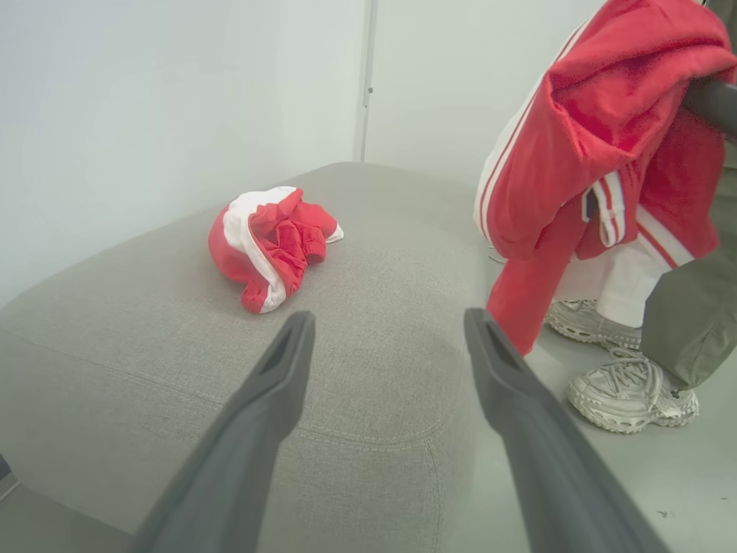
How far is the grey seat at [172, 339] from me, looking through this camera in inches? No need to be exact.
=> 15
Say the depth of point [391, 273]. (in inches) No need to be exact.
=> 19
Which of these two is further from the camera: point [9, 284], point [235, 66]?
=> point [235, 66]
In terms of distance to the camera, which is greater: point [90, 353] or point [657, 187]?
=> point [90, 353]
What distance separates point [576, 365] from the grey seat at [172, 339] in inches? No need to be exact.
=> 34
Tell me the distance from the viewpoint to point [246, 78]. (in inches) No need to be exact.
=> 34
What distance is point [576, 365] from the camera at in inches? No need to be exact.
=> 35
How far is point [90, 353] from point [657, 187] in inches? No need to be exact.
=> 19
